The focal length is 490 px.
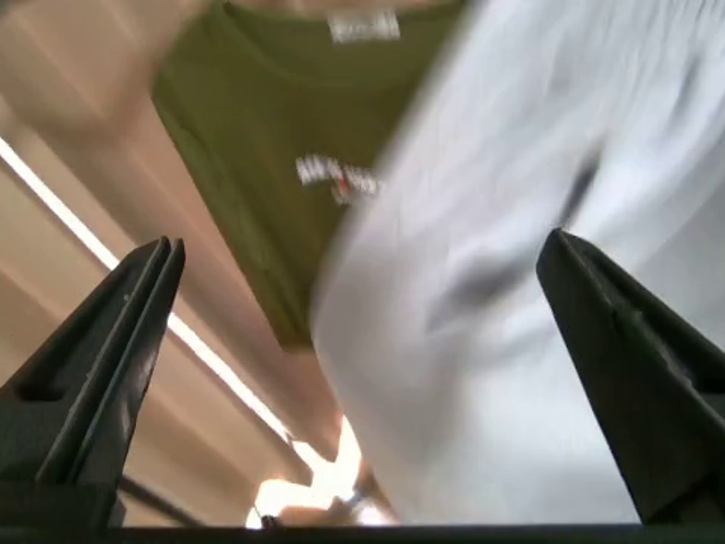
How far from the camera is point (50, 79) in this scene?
0.459 metres

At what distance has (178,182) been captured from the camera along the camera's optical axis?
66.3 centimetres

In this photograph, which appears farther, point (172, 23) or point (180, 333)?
point (180, 333)

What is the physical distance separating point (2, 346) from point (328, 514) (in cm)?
76.6

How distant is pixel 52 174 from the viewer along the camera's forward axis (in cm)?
51.0

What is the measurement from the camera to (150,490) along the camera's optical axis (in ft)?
2.767

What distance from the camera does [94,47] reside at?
465 millimetres

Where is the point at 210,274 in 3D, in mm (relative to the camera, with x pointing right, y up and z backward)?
(-238, -3, -750)

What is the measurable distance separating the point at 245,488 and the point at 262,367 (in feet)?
1.039

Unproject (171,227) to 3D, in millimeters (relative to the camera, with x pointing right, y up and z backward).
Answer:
(-270, 63, -672)

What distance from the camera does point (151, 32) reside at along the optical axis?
19.14 inches

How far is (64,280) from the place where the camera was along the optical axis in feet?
2.041

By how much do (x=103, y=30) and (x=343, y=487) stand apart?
1004mm

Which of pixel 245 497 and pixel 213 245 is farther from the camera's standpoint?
pixel 245 497

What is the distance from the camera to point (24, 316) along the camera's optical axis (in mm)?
626

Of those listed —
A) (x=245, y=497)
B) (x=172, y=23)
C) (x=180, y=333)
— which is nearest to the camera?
(x=172, y=23)

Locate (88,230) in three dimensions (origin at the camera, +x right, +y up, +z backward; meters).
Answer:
(-0.337, 0.051, -0.577)

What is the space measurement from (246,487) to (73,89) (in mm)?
834

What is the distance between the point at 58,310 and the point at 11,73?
34.4 centimetres

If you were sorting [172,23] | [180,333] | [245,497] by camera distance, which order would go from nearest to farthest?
[172,23], [180,333], [245,497]

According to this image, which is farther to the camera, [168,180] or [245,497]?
[245,497]

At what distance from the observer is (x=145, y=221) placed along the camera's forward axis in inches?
24.83

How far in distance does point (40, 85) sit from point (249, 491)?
34.03 inches
